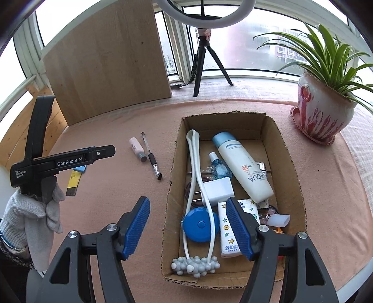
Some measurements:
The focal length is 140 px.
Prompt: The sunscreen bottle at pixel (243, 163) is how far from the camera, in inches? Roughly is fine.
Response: 8 inches.

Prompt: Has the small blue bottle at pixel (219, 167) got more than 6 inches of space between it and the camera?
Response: Yes.

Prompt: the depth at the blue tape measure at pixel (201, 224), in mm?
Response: 180 millimetres.

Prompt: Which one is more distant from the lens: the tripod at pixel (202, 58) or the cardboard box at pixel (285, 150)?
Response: The tripod.

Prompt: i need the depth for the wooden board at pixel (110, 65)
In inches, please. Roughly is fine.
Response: 14 inches.

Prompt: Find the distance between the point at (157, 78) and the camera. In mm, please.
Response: 391 millimetres.

